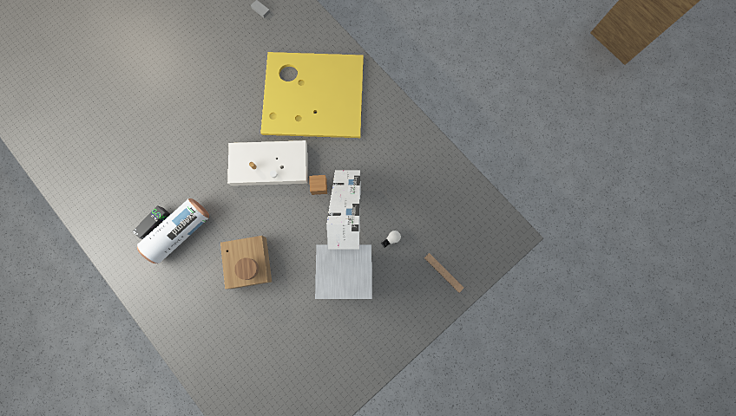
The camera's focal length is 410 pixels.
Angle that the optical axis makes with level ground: 79 degrees
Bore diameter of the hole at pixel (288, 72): 41 mm
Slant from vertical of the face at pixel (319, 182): 90 degrees
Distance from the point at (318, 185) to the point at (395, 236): 182 mm
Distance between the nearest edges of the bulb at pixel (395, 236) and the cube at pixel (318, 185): 148 mm
